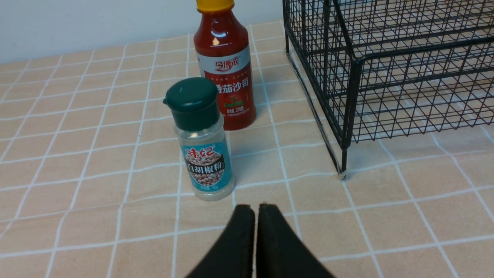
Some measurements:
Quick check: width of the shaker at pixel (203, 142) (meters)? ~0.035 meters
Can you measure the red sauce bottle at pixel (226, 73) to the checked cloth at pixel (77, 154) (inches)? ~7.0 inches
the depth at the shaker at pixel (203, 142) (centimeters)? ~25.3 centimeters
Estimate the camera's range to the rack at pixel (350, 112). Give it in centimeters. ~24.4 centimeters
